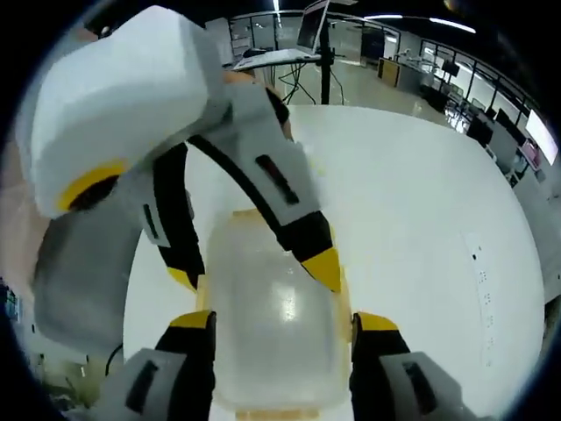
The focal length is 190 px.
> For this image, determine the depth of the point at (328,311). A rough figure will do.
It's roughly 186 mm from the lens.
> Does the point at (389,276) lie beyond 300 mm of the camera? Write 1 for yes and 0 for no.
0
> If I'm looking through this camera, how far away is the point at (309,106)? A rough figure will do.
455 mm or so.
